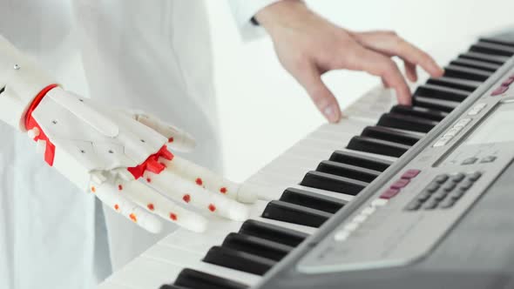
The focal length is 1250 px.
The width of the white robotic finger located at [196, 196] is 2 cm.
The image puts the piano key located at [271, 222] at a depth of 140 cm.
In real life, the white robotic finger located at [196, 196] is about 12 cm long.
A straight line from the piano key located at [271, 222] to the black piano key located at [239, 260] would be 11 cm long.
